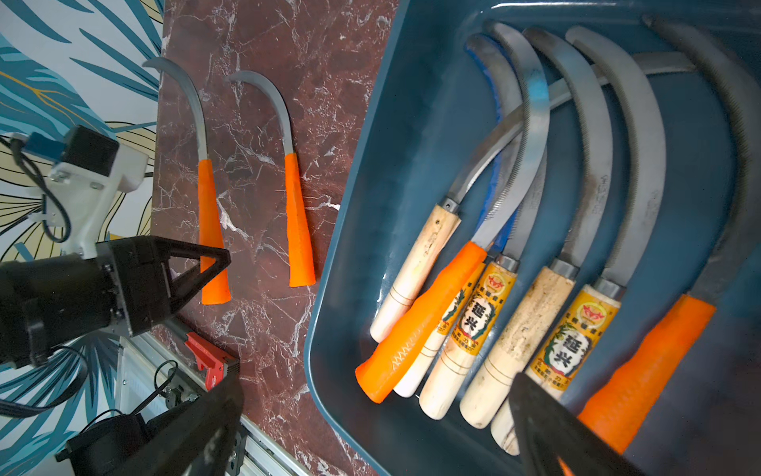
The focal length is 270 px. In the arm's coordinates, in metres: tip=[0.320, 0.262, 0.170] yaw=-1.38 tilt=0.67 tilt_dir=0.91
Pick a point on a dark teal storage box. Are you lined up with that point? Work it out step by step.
Dark teal storage box: pixel (371, 165)
Where the gripper would land if lowered straight down: (450, 309)
Offset right in the image ≈ -0.052 m
Offset up in the image ≈ 0.102 m
Image right, in the arm's axes = (cos(yaw), sin(yaw)) = (cos(-1.38), sin(-1.38)) = (0.190, -0.982)
Image up, in the arm's axes = (-sin(yaw), cos(yaw)) = (0.982, 0.190)
Move = offset right × image right + offset up × image up = -0.052 × (0.190, -0.982) + 0.102 × (0.982, 0.190) = (0.090, 0.070) m
Target = tip + move = (0.320, 0.262) + (0.090, 0.070) = (0.410, 0.332) m
Distance to move = √(0.090² + 0.070²) = 0.114 m
Lined up (within 0.02 m)? 0.114 ≥ 0.02, so no
